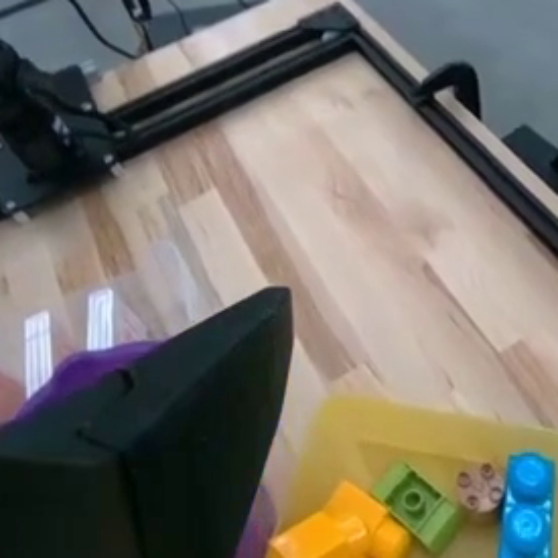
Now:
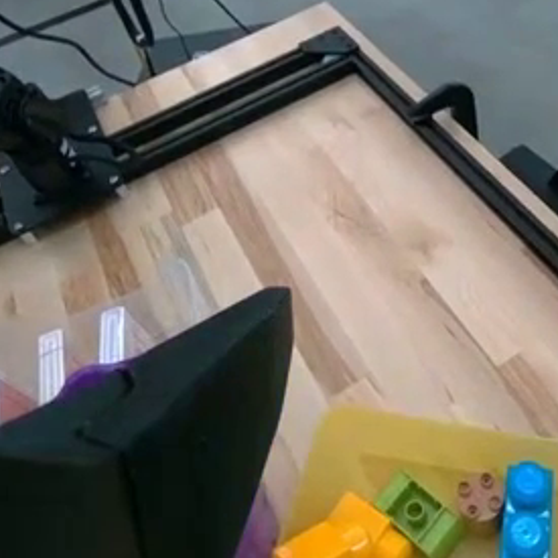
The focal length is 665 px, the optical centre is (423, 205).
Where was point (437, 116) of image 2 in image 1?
[439, 96]
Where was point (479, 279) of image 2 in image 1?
[481, 263]
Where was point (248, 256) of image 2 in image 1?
[246, 239]
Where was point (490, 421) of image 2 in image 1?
[491, 409]
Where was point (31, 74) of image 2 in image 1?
[25, 47]
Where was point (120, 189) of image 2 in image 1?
[115, 168]
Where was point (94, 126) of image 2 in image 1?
[88, 104]
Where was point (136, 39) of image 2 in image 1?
[134, 14]
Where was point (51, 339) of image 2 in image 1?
[38, 322]
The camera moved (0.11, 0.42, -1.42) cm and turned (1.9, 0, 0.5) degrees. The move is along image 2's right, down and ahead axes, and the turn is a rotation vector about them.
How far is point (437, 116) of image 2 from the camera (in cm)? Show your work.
In image 1: (439, 96)
Lens distortion: small
Without the rotation = (439, 96) rotated by (-1.9, 0, -0.5) degrees = (438, 118)
Parallax in y = 118 - 116 = 2 px, too small to triangulate
Depth ≈ 73.5 cm
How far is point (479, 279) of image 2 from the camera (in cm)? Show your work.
In image 1: (481, 263)
Lens distortion: small
Without the rotation = (481, 263) rotated by (-1.9, 0, -0.5) degrees = (482, 285)
Parallax in y = 285 - 279 = 6 px, too small to triangulate
Depth ≈ 60.7 cm
